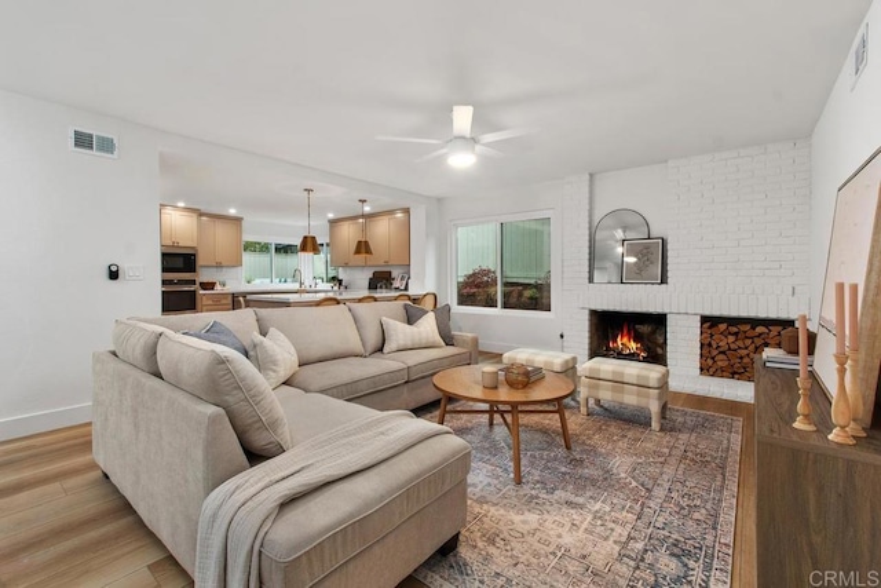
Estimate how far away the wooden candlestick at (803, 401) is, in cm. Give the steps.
Endpoints: (808, 378), (804, 431)
Actual size ≈ 17.1 cm
Apparent size = sqrt((808 - 804)^2 + (431 - 378)^2) = 53 px
Focal length ≈ 410 px
Distance from the camera = focal length * actual size / apparent size = 410 * 17.1 / 53 = 132.3 cm
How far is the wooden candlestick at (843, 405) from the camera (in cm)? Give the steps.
Endpoints: (836, 352), (846, 445)
Actual size ≈ 26.8 cm
Apparent size = sqrt((846 - 836)^2 + (445 - 352)^2) = 94 px
Distance from the camera = focal length * actual size / apparent size = 410 * 26.8 / 94 = 116.9 cm
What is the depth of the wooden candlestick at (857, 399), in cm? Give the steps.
Endpoints: (850, 351), (858, 437)
Actual size ≈ 26.6 cm
Apparent size = sqrt((858 - 850)^2 + (437 - 351)^2) = 86 px
Distance from the camera = focal length * actual size / apparent size = 410 * 26.6 / 86 = 126.8 cm
